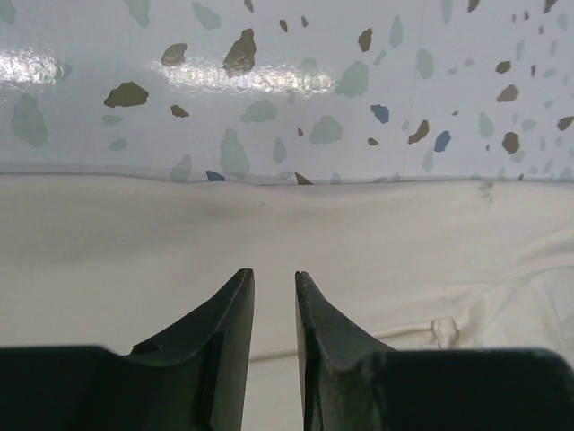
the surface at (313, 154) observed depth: 20.7 centimetres.
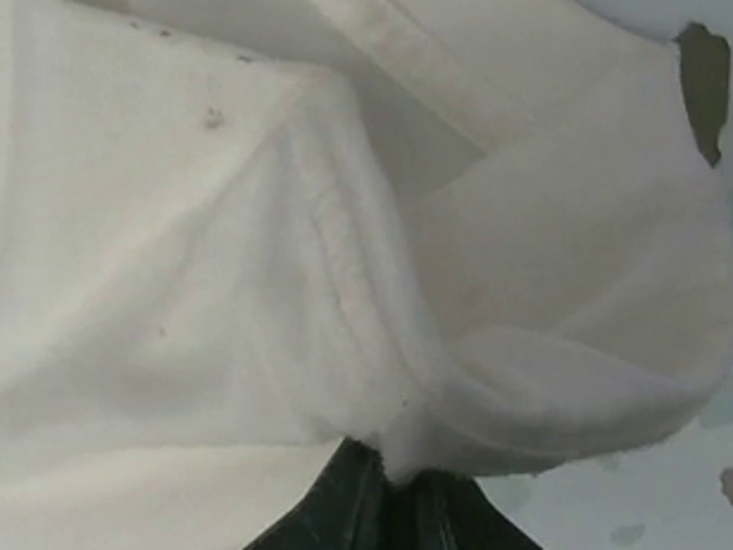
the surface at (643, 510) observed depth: 20.0 centimetres.
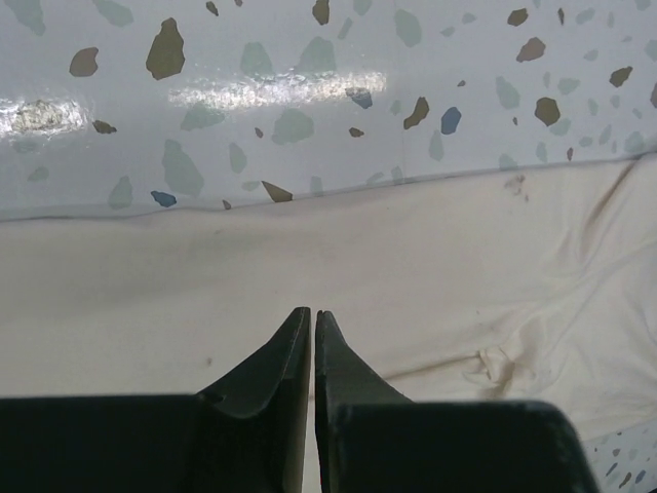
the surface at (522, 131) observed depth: 24.4 centimetres.
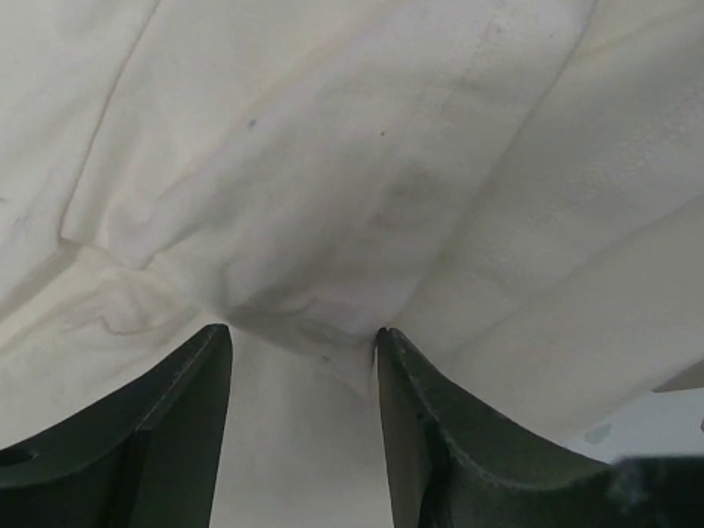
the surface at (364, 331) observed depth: 16.3 centimetres.
